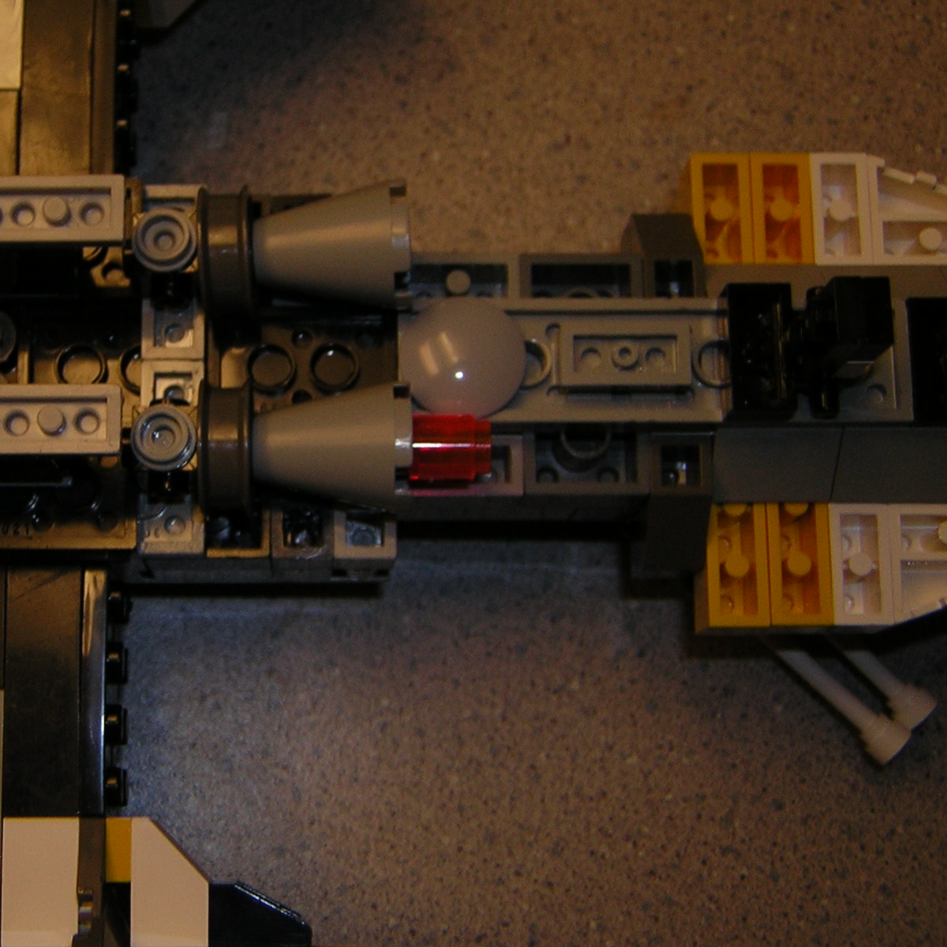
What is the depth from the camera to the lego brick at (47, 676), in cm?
23.9
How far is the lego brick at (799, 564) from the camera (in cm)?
24.6
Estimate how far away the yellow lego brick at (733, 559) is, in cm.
24.7
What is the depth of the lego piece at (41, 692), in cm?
23.9
